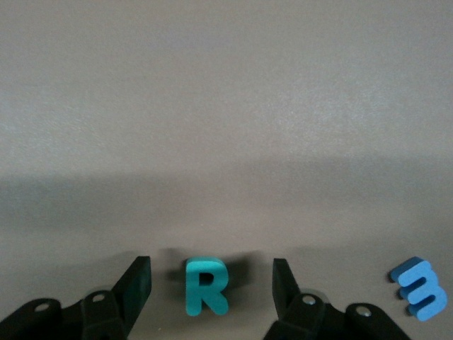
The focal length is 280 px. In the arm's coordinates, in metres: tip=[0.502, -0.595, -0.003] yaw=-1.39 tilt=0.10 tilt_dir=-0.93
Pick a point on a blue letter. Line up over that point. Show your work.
Blue letter: pixel (200, 290)
Where the gripper would land: (211, 276)
Error right in the image ≈ -0.007 m
Error up in the image ≈ -0.009 m
Image right, in the arm's axes = (cos(yaw), sin(yaw)) = (cos(-1.39), sin(-1.39)) = (0.180, -0.984)
Image up, in the arm's axes = (-sin(yaw), cos(yaw)) = (0.984, 0.180)
Move = error right × image right + error up × image up = -0.007 × (0.180, -0.984) + (-0.009) × (0.984, 0.180) = (-0.010, 0.005) m
Goal = tip + move = (0.502, -0.595) + (-0.010, 0.005) = (0.492, -0.590) m
Length of the move = √((-0.010)² + 0.005²) = 0.011 m
Lined up before the move (within 0.02 m)? 0.011 < 0.02, so yes
